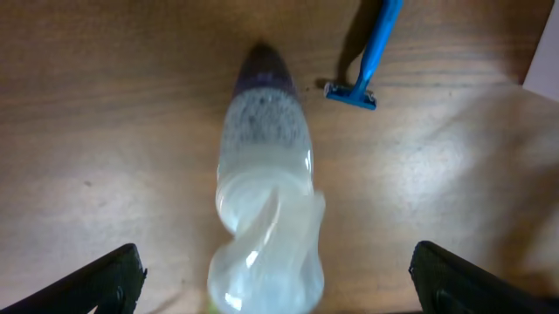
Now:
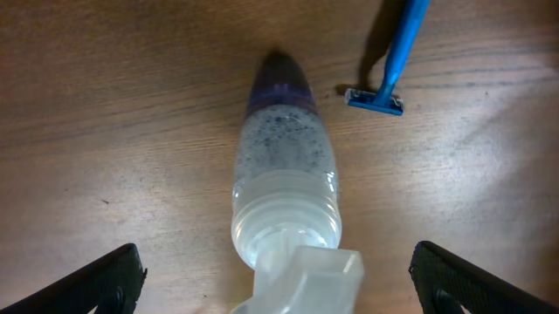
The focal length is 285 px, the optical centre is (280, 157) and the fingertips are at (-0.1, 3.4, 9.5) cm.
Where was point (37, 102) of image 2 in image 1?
[21, 80]
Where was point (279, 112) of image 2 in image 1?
[262, 94]
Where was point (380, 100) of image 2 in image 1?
[355, 95]
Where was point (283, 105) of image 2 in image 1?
[267, 87]
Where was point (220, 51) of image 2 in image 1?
[209, 39]
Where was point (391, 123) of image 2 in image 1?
[365, 117]
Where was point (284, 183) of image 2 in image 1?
[265, 156]
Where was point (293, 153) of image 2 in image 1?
[273, 131]
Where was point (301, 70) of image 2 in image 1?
[284, 62]
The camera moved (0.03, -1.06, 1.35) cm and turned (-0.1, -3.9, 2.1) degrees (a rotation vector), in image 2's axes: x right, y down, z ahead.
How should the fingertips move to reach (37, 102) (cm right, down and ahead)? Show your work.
In image 1: (21, 80)
Lens distortion: small
Corrected for the turn = (21, 80) rotated by (0.1, 3.9, -2.1) degrees = (52, 92)
Shift in x = 52 − 37 = 15 px
Pixels from centre = 52 − 280 = -228 px
Depth = (focal length × move right − pixels from centre × move ahead) ÷ shift = (285 × 0.03 − (-228) × 1.35) ÷ 15 = (8.55 − (-307.8)) ÷ 15 = 316.35 ÷ 15 = 21.1 cm
Right of the camera ≈ -18.3 cm
Down from the camera ≈ -4.2 cm
From the fingertips = (right, down, depth) − fingertips = (-18.3, -4.2, 21.1) − (-0.1, 3.4, 9.5) = (-18.2, -7.6, 11.6) cm
Between the fingers? no
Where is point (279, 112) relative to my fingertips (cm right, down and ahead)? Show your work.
In image 1: (262, 94)
Lens distortion: small
Corrected for the turn = (262, 94) rotated by (0.1, 3.9, -2.1) degrees = (279, 94)
Shift in y = 94 − 112 = -18 px
Pixels from centre = 94 − 157 = -63 px
Depth = (focal length × move down − pixels from centre × move ahead) ÷ shift = (285 × (-1.06) − (-63) × 1.35) ÷ (-18) = (-302.1 − (-85.05)) ÷ (-18) = -217.05 ÷ (-18) = 12.1 cm
Right of the camera = (x − centre x) × depth ÷ focal length = (279 − 280) × 12.1 ÷ 285 = 0.0 cm
Down from the camera = (y − centre y) × depth ÷ focal length = (112 − 157) × 12.1 ÷ 285 = -1.9 cm
From the fingertips = (right, down, depth) − fingertips = (0.0, -1.9, 12.1) − (-0.1, 3.4, 9.5) = (0.1, -5.3, 2.6) cm
Between the fingers? no
